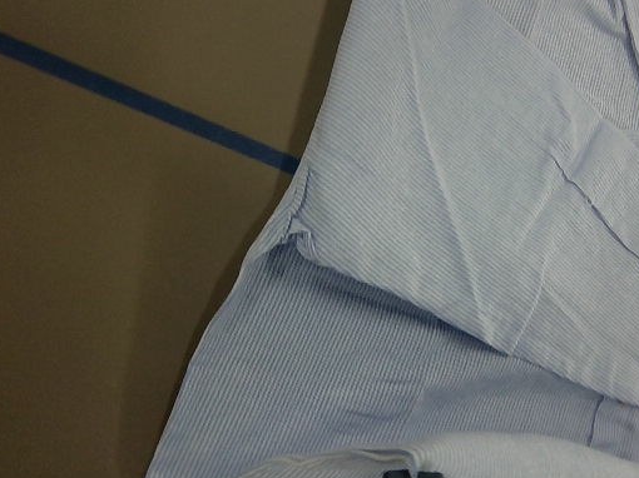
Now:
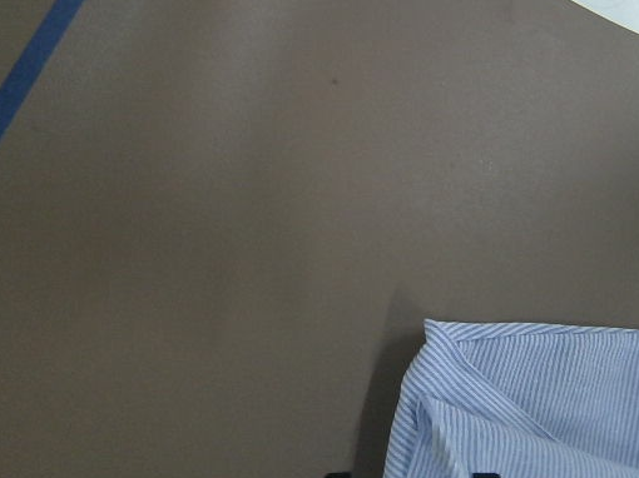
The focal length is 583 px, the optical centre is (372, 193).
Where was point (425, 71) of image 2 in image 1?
out of view
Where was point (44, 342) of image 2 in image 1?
out of view
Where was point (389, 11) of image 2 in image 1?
out of view
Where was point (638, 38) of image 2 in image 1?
out of view
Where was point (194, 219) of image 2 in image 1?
out of view
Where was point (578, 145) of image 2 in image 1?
out of view
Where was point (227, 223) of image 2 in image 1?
out of view
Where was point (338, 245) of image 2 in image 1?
out of view
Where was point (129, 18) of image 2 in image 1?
out of view
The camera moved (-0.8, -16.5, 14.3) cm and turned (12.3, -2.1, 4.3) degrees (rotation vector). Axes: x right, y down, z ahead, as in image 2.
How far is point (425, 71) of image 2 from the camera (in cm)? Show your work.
Same point in image 1: out of view, so can't triangulate
Estimated depth ≈ 29.8 cm
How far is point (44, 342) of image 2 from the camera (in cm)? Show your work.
Same point in image 1: out of view, so can't triangulate
Estimated depth ≈ 20.8 cm
